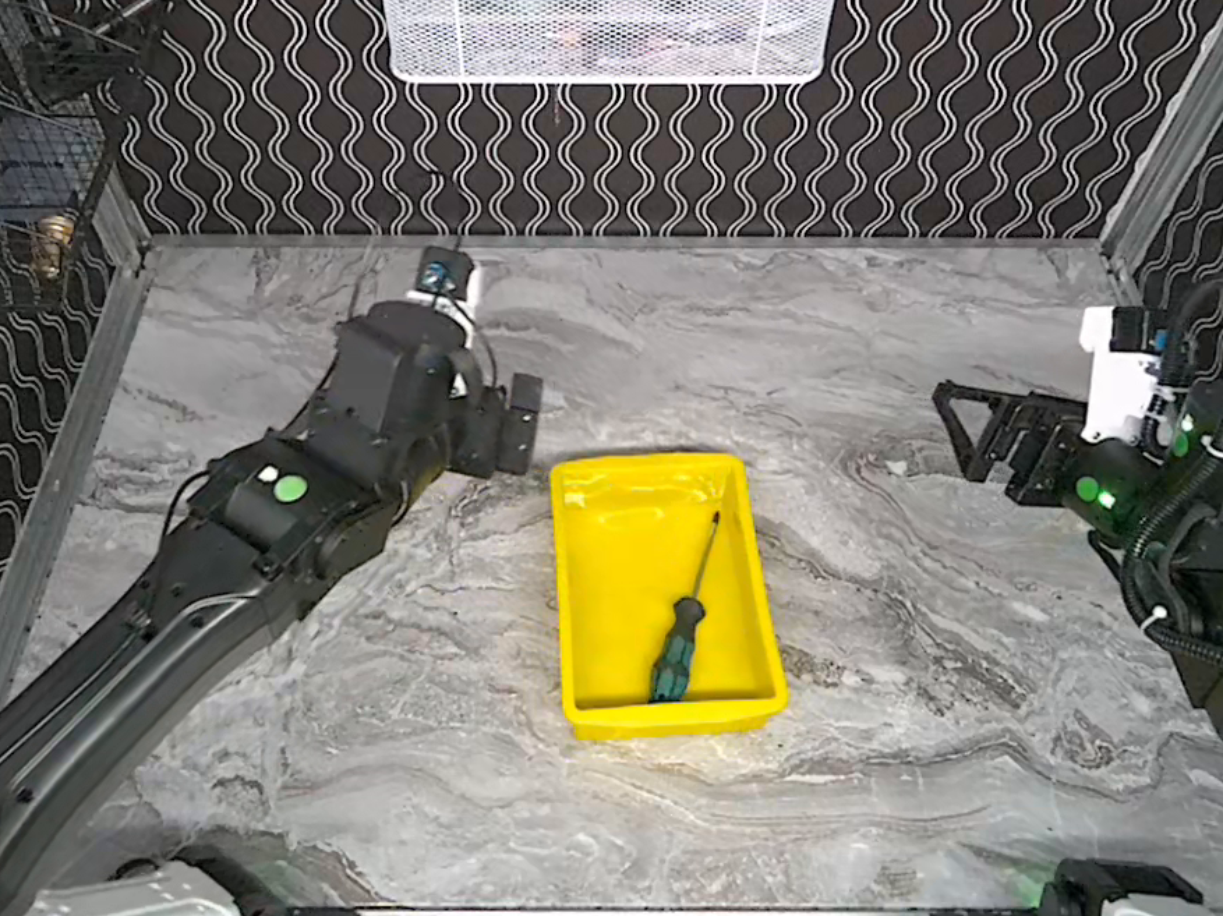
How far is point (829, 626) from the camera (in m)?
0.93
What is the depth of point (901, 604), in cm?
94.9
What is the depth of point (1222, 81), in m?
1.06
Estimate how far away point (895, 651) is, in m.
0.92
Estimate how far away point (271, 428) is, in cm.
58.8
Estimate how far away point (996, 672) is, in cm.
90.8
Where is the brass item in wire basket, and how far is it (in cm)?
(48, 243), 83.6 cm
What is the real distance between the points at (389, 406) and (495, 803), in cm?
44.1
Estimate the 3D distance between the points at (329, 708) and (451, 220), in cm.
59.4
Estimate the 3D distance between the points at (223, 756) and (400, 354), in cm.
50.4
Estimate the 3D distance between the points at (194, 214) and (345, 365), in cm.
79.4
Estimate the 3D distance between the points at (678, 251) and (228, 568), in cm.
82.4
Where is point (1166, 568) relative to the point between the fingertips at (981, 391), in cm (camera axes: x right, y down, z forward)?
3.0, 9.3, -18.9
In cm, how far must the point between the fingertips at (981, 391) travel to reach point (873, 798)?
34.5
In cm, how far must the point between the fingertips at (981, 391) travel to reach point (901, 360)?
35.7
